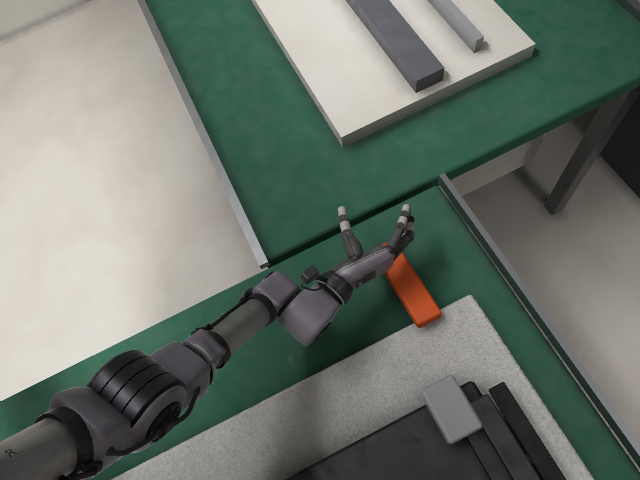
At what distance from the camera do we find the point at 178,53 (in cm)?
134.5

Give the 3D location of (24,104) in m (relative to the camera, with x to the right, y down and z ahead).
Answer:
(-1.431, -0.656, 2.424)

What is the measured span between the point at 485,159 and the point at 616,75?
35.7cm

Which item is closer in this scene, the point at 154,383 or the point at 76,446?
the point at 76,446

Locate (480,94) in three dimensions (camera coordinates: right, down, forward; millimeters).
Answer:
(372, -337, 1159)

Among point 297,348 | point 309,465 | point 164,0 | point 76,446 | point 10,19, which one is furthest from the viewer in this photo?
point 10,19

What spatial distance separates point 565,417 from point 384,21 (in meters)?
0.92

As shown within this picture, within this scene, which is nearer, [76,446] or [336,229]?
[76,446]

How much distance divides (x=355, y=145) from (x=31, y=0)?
2317mm

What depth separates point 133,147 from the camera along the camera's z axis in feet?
7.29

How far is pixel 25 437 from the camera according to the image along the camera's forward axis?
0.46 metres

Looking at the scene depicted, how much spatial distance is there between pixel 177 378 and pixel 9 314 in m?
1.73

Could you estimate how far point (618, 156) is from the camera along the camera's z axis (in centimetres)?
180.5

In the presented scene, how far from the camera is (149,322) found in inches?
73.56

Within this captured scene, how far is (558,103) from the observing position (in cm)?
112.1

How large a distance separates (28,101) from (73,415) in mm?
2410

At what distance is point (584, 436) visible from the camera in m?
0.82

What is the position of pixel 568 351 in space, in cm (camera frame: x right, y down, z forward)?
(42.0, 18.9, 84.7)

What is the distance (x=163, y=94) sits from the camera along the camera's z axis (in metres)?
2.33

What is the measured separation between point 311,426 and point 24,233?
1789mm

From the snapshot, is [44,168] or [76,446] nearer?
[76,446]

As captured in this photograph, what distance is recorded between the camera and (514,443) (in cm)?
75.0

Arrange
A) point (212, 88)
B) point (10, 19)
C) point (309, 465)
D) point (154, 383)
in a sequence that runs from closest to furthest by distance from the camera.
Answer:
point (154, 383) → point (309, 465) → point (212, 88) → point (10, 19)
